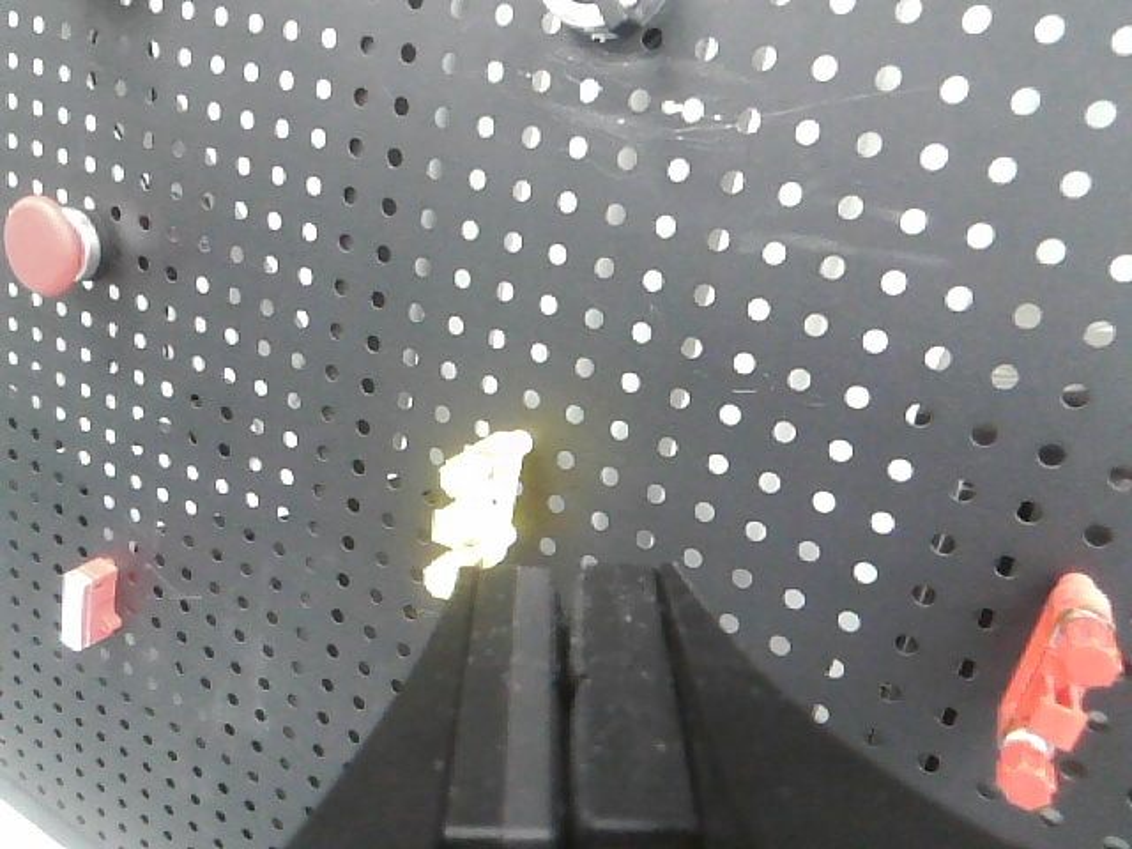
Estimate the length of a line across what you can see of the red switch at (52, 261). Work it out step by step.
True size ≈ 3.7 cm
Endpoints: (52, 200), (52, 296)
Apparent size = 296 - 200 = 96 px
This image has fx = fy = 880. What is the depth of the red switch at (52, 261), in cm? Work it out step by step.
Depth = focal length · true size / apparent size = 880 · 3.7 / 96 = 33.9 cm
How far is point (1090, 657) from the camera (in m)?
0.211
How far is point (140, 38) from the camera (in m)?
0.331
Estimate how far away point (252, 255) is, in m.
0.330
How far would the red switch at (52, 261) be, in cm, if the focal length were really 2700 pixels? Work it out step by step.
Depth = focal length · true size / apparent size = 2700 · 3.7 / 96 = 104.1 cm
